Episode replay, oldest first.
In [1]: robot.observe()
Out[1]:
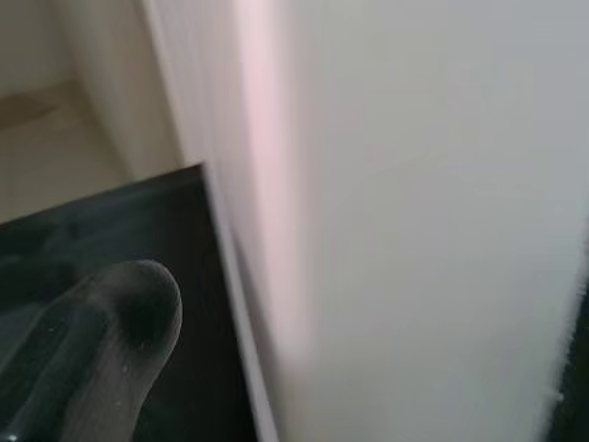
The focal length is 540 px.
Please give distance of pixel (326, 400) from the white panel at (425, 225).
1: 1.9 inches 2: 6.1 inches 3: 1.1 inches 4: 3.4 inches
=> 3: 1.1 inches
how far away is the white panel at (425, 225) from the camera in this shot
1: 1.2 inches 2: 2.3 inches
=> 2: 2.3 inches
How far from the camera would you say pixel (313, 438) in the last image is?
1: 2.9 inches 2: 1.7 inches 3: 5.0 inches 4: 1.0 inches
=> 1: 2.9 inches
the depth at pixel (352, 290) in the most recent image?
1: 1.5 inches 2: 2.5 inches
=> 2: 2.5 inches
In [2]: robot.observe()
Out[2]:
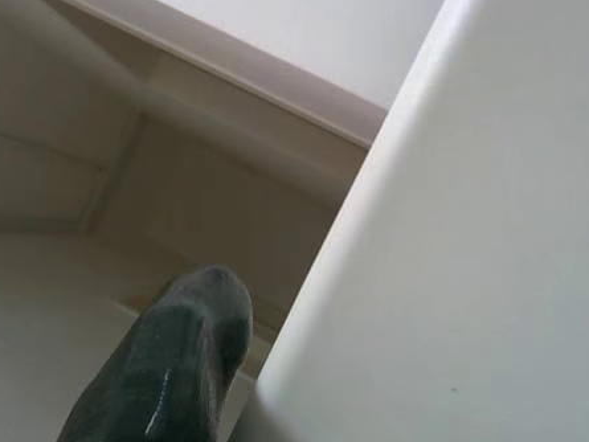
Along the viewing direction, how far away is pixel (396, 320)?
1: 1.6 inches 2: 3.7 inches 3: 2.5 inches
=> 3: 2.5 inches
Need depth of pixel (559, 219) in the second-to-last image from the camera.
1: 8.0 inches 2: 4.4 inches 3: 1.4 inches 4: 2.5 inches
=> 4: 2.5 inches
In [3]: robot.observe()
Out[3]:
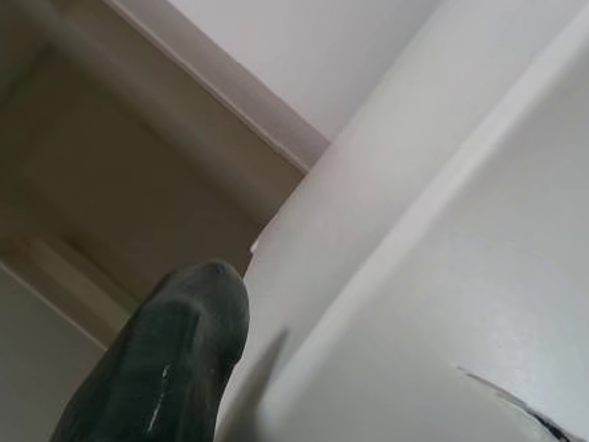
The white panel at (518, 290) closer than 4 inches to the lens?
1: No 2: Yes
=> 2: Yes
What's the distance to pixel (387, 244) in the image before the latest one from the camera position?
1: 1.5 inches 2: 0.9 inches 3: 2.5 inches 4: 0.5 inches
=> 3: 2.5 inches
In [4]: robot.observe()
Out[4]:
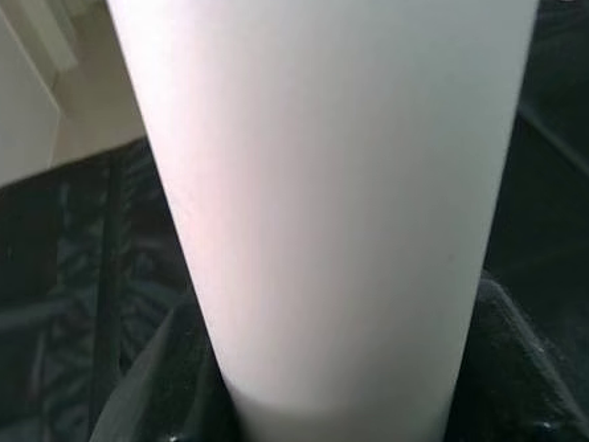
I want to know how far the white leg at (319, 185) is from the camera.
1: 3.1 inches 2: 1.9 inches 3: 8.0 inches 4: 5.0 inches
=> 2: 1.9 inches
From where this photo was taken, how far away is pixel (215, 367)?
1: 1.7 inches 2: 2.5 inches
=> 2: 2.5 inches
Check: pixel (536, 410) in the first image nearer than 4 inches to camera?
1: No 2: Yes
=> 2: Yes
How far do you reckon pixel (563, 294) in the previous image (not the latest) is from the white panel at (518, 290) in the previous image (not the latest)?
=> 0.2 inches
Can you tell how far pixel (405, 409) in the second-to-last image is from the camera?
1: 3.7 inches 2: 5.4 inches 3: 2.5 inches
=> 3: 2.5 inches
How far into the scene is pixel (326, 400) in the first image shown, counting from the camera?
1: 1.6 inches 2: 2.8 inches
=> 2: 2.8 inches
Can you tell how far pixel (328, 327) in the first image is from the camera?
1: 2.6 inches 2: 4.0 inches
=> 1: 2.6 inches
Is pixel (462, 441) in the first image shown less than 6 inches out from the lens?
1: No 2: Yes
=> 2: Yes
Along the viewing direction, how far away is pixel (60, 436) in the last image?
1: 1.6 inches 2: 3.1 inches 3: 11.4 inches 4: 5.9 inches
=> 3: 11.4 inches
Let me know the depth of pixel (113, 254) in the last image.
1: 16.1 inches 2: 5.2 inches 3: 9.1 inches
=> 1: 16.1 inches
